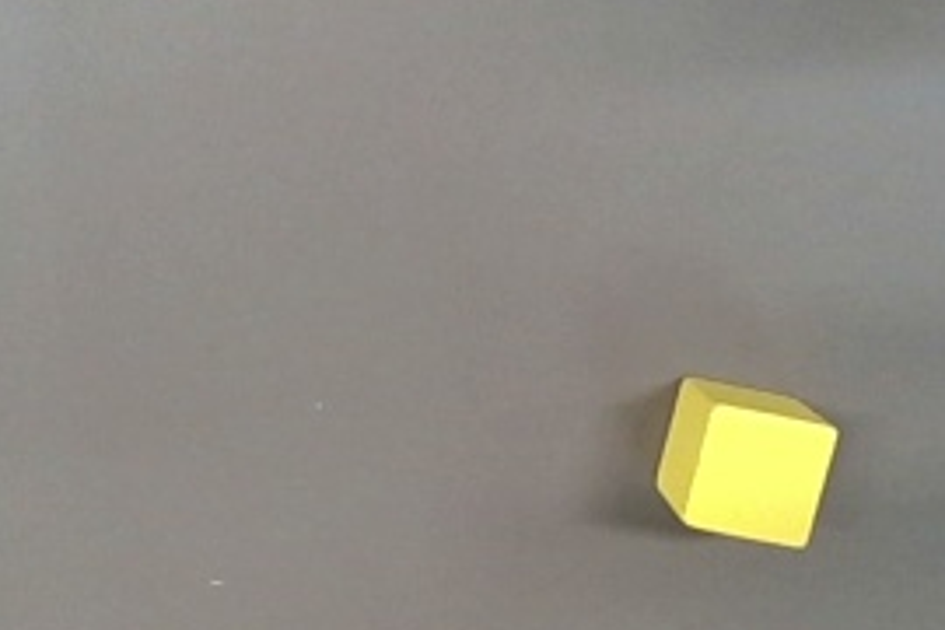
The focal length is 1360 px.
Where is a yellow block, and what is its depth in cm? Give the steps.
Pixel: (747, 456)
Endpoints: (665, 444), (825, 484)
Size in pixels = sqrt((825 - 665)**2 + (484 - 444)**2) = 165 px
Real size ~ 6.2 cm
Depth = focal length * real size / size in pixels = 1360 * 6.2 / 165 = 51.1 cm
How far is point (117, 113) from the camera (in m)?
0.539
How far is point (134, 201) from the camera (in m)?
0.546
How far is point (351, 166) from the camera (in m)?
0.542
